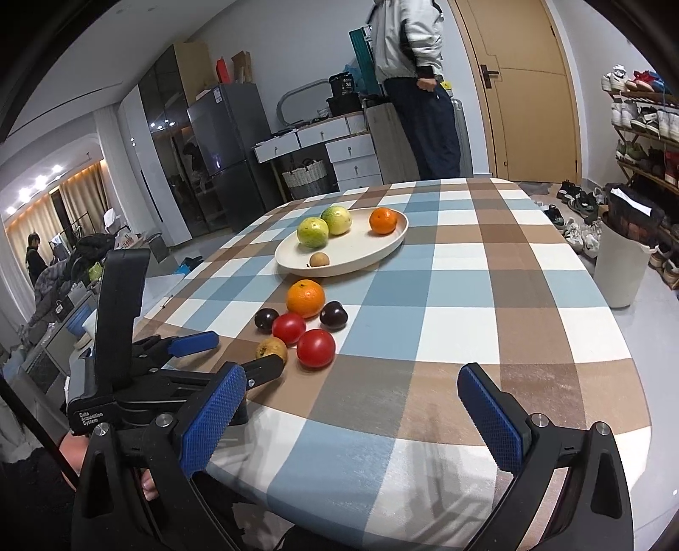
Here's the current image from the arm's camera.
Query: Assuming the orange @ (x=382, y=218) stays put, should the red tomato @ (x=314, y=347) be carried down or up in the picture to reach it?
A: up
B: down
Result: A
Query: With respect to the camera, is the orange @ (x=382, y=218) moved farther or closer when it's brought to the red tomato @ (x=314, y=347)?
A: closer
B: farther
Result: A
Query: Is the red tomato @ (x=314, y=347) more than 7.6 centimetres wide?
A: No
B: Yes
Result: A
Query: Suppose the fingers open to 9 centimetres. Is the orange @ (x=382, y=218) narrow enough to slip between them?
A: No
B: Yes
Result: B
